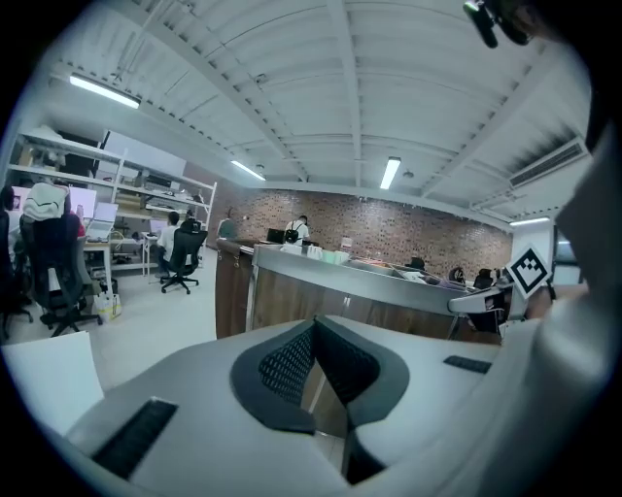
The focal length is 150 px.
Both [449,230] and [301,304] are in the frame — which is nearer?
[301,304]

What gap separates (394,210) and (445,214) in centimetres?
145.3

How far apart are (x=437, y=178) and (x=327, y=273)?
351.9 cm

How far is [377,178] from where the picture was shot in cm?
329.1

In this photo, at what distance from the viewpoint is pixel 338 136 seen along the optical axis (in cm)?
212.5

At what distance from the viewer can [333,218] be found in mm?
3873

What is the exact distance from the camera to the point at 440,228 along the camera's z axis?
3081mm

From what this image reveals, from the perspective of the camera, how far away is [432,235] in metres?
3.144

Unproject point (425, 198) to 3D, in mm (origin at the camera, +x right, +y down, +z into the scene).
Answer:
(2908, -1245, 3172)

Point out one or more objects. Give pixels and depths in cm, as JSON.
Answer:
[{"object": "brick wall", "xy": [409, 233], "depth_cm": 332.5}]

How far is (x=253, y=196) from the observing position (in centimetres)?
462.5

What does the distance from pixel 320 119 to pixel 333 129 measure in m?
0.288

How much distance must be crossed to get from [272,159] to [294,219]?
5.679 ft

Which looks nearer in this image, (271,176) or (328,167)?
(328,167)

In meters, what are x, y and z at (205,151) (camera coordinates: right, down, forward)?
(-2.594, -2.294, 2.726)

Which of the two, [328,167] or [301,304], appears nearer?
[301,304]

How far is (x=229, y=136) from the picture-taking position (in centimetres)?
235.0

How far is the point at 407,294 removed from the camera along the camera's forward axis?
1.189 ft
